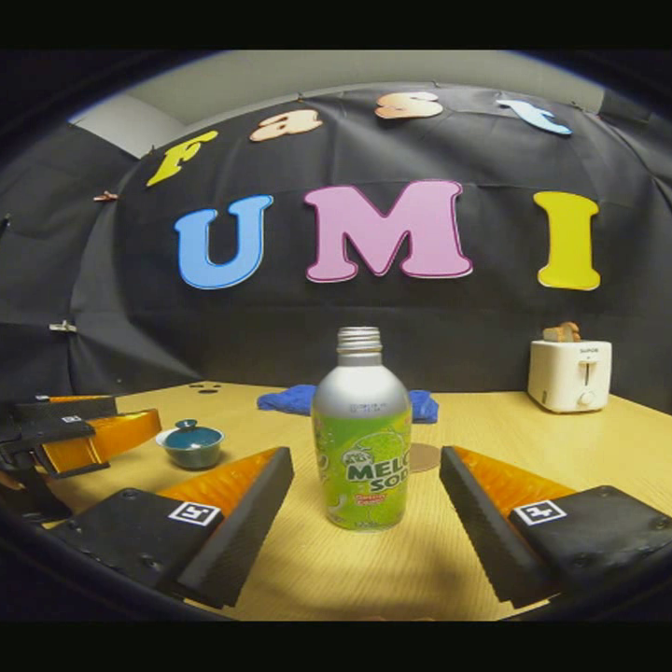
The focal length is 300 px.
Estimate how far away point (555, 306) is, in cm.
58.4
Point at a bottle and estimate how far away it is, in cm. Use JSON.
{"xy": [362, 399], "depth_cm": 17.3}
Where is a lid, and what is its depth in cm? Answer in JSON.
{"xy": [189, 437], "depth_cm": 29.1}
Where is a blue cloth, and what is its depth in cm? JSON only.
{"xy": [292, 399], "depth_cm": 59.2}
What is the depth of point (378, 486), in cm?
18.5
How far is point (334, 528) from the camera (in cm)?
20.7
